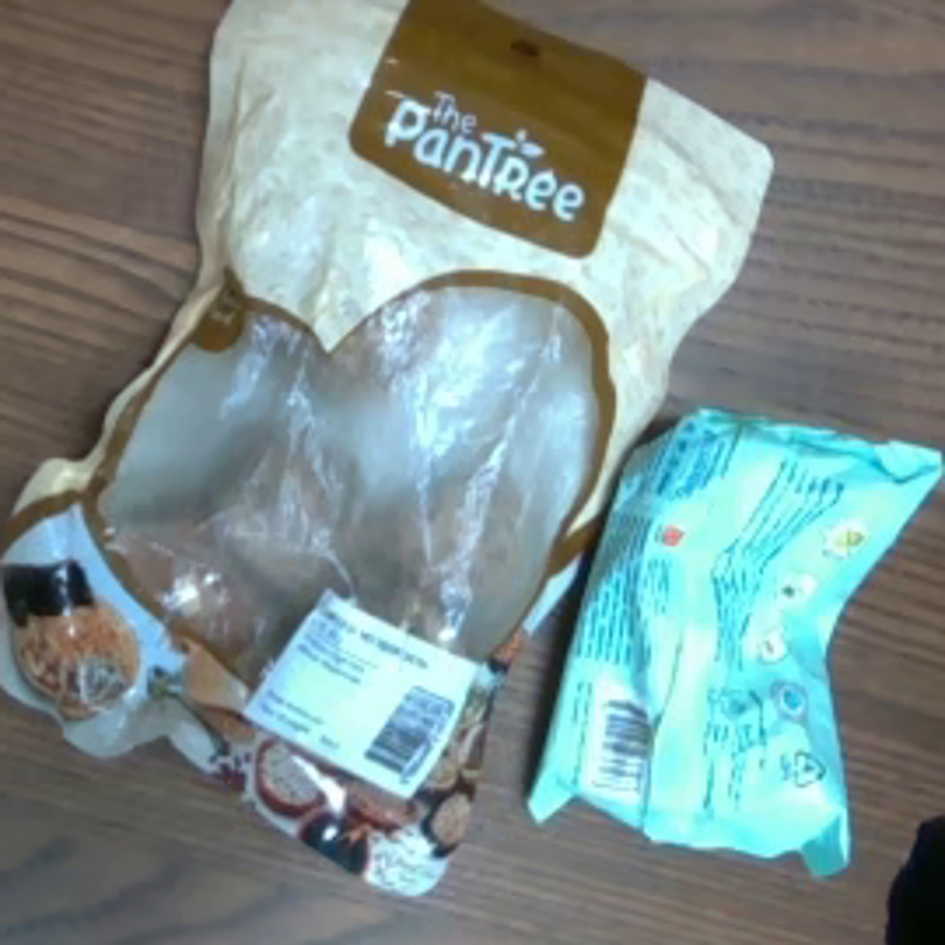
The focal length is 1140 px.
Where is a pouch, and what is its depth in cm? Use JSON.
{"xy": [397, 432], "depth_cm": 28.0}
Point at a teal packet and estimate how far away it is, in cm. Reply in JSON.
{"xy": [733, 645], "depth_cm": 29.1}
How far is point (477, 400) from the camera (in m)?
0.285
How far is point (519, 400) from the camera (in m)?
0.289
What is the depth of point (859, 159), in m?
0.326
